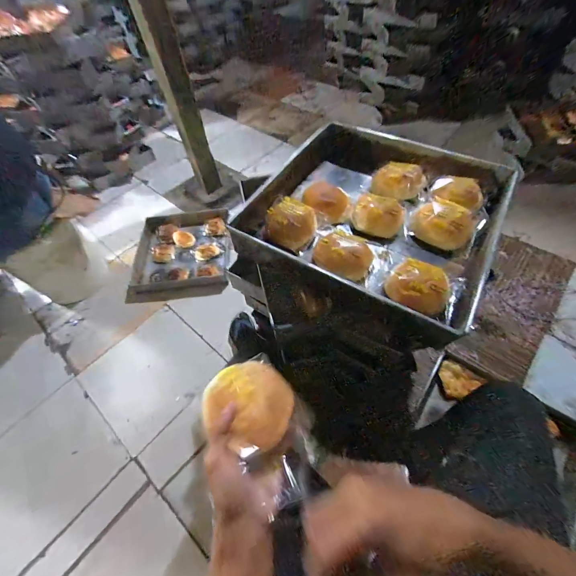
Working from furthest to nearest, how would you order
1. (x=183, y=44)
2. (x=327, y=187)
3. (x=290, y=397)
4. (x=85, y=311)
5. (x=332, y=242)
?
(x=183, y=44) > (x=85, y=311) > (x=327, y=187) > (x=332, y=242) > (x=290, y=397)

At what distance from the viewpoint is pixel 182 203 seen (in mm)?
1697

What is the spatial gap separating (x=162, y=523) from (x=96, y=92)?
1917mm

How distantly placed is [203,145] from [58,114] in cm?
76.9

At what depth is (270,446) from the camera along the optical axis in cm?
31.7

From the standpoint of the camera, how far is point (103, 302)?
1251mm

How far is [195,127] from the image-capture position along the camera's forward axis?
50.61 inches

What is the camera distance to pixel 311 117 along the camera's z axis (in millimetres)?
2030

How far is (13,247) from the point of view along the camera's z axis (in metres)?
1.029

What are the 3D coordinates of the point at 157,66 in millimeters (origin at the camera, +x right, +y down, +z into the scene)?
(-504, -853, 1100)

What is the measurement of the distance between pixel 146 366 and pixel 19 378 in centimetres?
48.6

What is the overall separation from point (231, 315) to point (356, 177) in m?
0.698

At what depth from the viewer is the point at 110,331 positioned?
1.255 metres

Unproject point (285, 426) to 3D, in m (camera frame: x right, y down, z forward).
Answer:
(-0.003, 0.159, 0.328)

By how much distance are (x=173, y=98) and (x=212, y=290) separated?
0.809 metres

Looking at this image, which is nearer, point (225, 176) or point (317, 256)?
point (317, 256)

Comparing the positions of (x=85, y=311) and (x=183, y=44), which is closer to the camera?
(x=85, y=311)

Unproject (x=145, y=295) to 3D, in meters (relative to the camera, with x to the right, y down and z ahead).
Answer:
(-0.628, 0.031, 1.254)

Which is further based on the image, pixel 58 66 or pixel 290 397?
pixel 58 66

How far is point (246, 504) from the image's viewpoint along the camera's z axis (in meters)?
0.285

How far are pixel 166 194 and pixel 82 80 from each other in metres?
0.619

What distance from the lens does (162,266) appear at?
1337 millimetres

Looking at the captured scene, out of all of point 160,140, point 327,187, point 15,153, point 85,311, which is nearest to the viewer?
point 327,187
